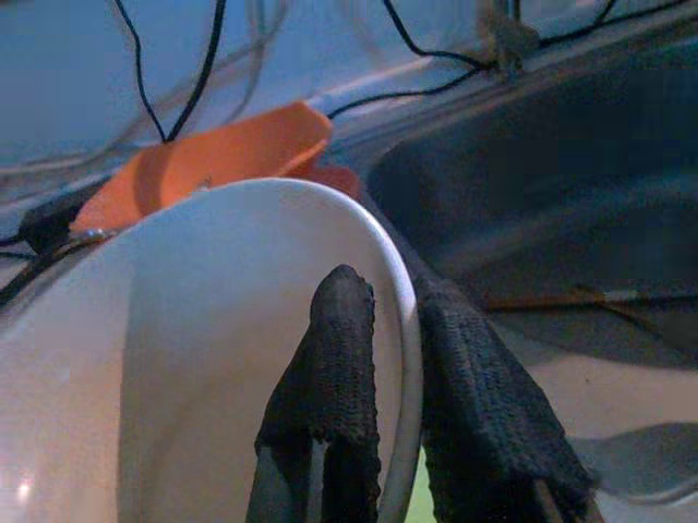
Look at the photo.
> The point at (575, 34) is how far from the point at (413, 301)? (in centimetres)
Best guess: 58.6cm.
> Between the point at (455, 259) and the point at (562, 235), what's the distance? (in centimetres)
Close to 12.9cm.
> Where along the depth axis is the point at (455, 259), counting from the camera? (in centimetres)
Looks like 49.3cm.
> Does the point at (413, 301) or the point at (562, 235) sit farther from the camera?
The point at (562, 235) sits farther back.
